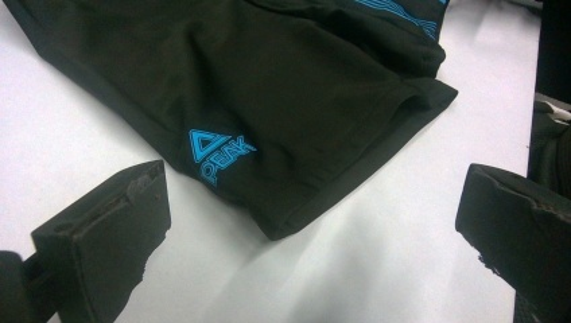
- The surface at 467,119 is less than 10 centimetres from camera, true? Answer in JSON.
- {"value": false}
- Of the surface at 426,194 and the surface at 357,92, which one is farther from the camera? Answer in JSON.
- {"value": "surface at 357,92"}
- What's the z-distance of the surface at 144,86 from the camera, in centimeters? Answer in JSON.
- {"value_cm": 18}
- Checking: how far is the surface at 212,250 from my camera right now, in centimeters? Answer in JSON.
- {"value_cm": 14}
